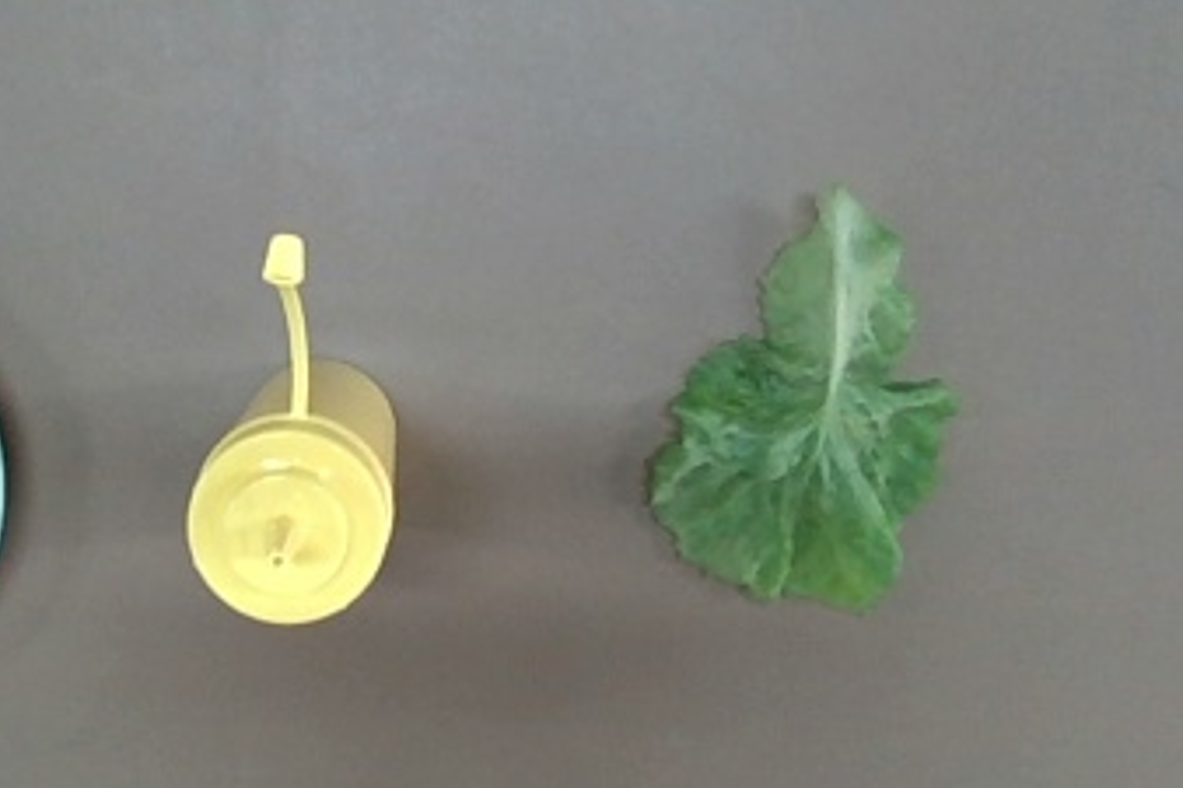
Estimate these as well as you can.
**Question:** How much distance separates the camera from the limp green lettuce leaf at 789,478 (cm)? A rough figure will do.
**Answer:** 56 cm

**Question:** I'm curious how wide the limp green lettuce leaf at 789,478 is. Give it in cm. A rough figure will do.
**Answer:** 10 cm

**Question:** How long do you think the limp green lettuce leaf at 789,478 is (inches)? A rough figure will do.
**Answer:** 6 in

